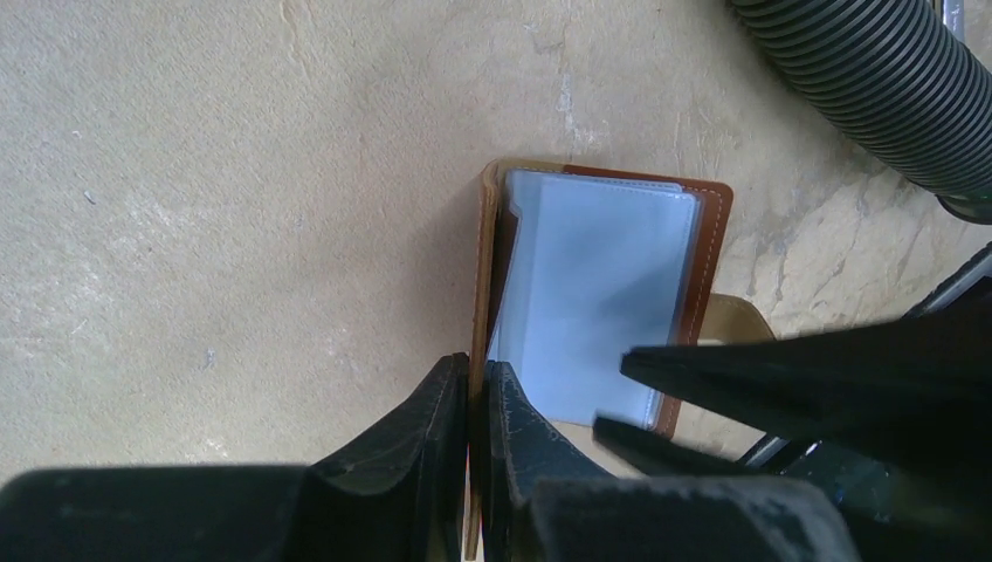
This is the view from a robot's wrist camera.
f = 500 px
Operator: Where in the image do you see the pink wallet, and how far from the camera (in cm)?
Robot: pink wallet not found
Operator: Does this frame include the wallet?
Robot: yes
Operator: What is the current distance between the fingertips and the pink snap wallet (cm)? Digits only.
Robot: not found
